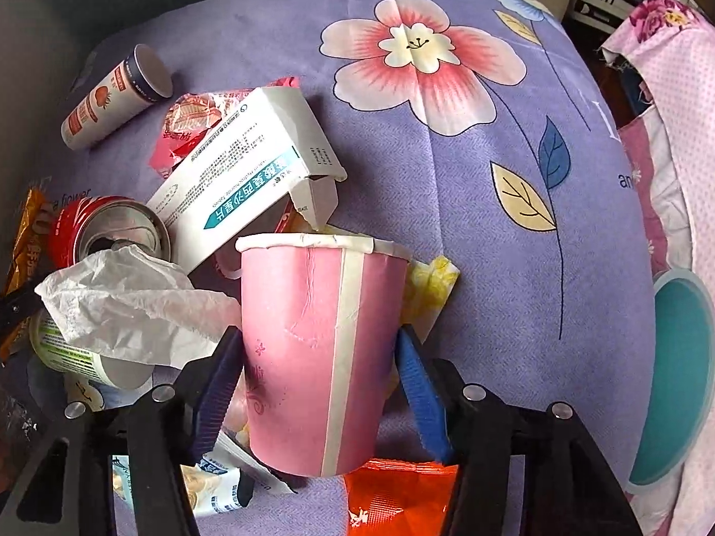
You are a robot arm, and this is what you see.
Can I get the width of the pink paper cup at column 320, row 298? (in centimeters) 5.1 cm wide.
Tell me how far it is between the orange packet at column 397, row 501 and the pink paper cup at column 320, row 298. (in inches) My estimate is 3.8 in.
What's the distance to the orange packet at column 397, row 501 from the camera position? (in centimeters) Roughly 10.1 cm from the viewpoint.
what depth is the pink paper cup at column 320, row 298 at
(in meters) Maybe 0.096 m.
